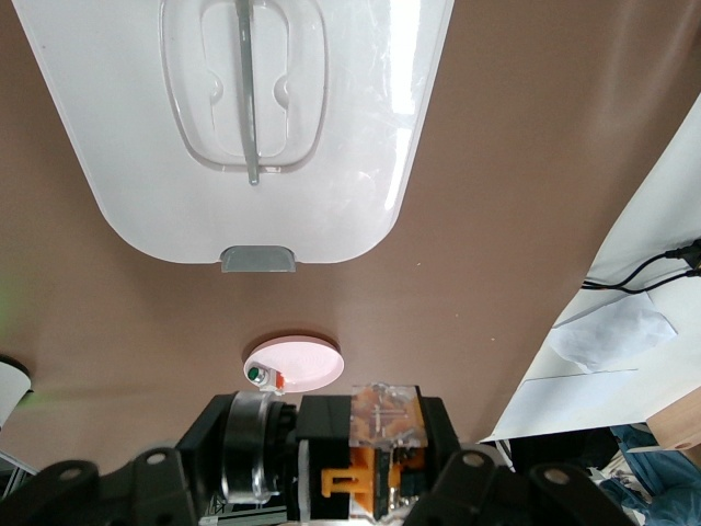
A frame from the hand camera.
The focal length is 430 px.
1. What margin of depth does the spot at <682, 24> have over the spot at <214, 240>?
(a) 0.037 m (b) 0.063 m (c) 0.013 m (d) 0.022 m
(b) 0.063 m
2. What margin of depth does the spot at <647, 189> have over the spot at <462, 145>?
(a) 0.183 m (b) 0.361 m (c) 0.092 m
(c) 0.092 m
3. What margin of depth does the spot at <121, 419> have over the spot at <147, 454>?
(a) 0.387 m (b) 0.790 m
(b) 0.790 m
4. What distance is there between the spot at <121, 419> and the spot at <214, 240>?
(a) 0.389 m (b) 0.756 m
(b) 0.756 m
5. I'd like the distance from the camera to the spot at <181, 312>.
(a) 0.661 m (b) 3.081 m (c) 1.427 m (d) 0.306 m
(a) 0.661 m
